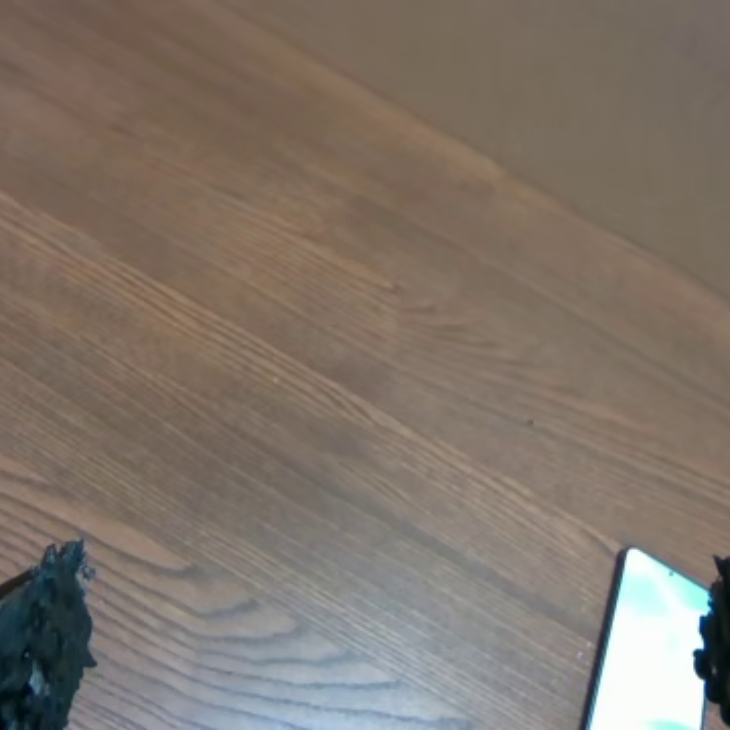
Operator: vertical gripper-frame offset to the phone at (649, 688)?
Robot: 297 mm down
Operator: How far is the phone at (649, 688) laterally from where the fingertips are?
Robot: 157 mm right
Operator: Would moving the gripper 100 mm in its pointing direction leave it still before the phone at (649, 688)? Answer yes or no.
Robot: Yes
